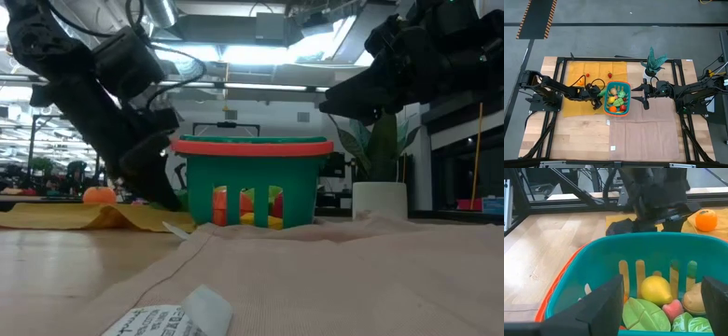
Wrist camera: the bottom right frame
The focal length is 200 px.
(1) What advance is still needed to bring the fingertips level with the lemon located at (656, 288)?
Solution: 14.7 centimeters
